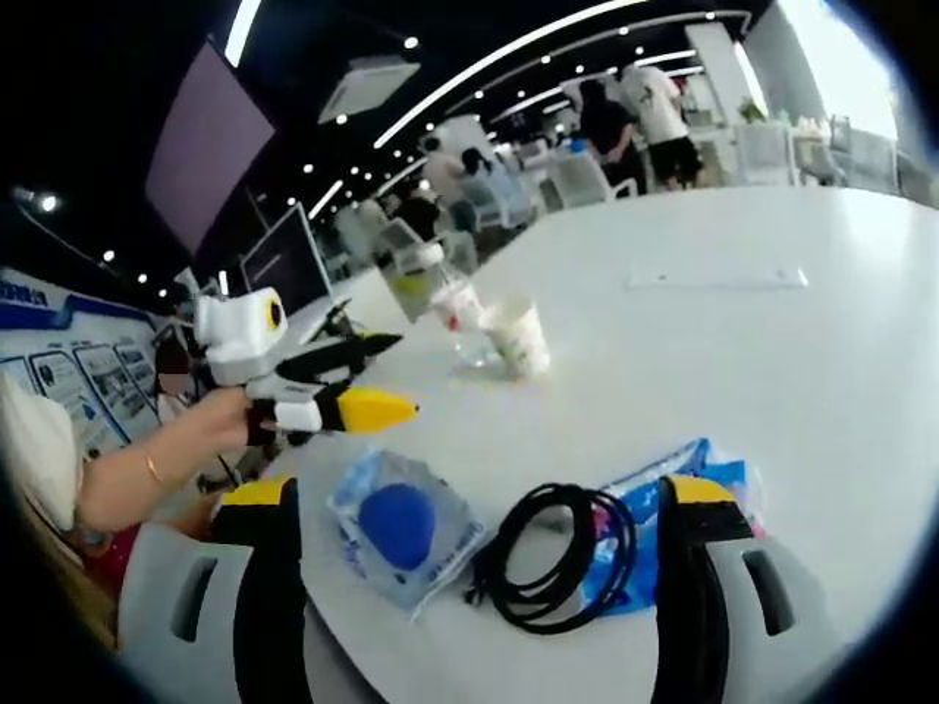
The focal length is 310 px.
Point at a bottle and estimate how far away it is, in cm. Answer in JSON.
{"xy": [455, 299], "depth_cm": 38.1}
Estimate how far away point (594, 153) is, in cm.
199.3
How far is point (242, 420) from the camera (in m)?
0.203
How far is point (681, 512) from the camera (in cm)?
6.6
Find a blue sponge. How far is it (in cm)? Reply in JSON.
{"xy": [396, 514], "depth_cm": 25.7}
